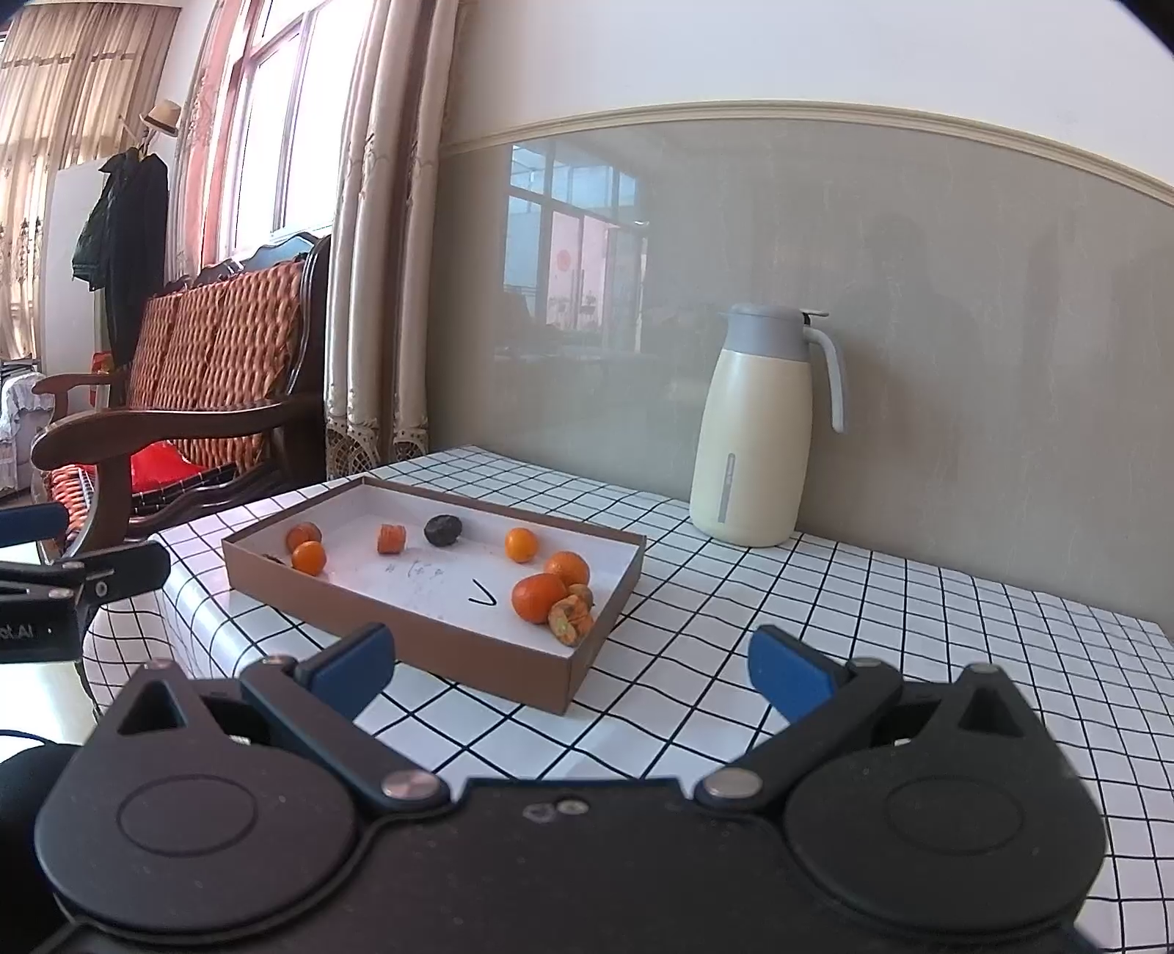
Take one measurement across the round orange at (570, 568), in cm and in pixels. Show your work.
True span ≈ 3.8 cm
Edges: (551, 557), (589, 580)
Span in the image = sqrt((589 - 551)^2 + (580 - 557)^2) = 44 px
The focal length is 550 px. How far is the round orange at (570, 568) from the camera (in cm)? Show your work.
Depth = focal length * true span / span in the image = 550 * 3.8 / 44 = 47.5 cm
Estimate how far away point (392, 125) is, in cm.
74.7
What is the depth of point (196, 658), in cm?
39.4
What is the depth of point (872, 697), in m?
0.074
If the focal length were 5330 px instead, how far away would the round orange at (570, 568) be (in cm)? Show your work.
Depth = focal length * true span / span in the image = 5330 * 3.8 / 44 = 460.3 cm
